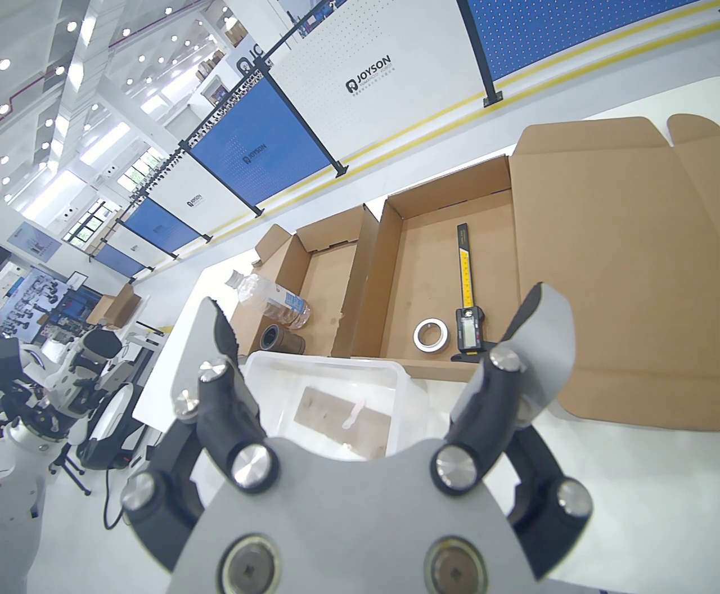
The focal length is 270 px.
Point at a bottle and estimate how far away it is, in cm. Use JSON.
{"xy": [259, 293], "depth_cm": 48.2}
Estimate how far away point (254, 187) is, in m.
3.301
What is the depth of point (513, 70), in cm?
177.1
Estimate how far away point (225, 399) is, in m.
0.074
